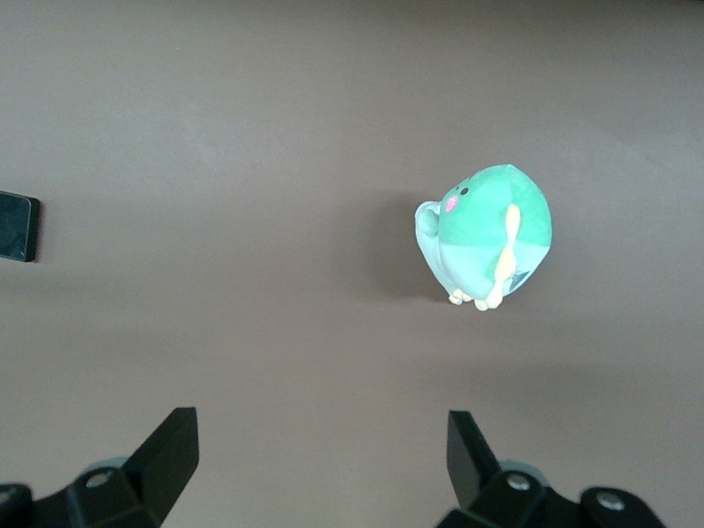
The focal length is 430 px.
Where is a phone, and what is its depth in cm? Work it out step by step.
Pixel: (17, 226)
Edge pixels: (20, 195), (20, 261)
Apparent size = 261 - 195 = 66 px
Real size: about 8.6 cm
Distance = focal length * real size / apparent size = 430 * 8.6 / 66 = 56.0 cm
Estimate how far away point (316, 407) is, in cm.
58.3
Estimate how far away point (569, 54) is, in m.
0.52
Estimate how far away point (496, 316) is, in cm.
56.1
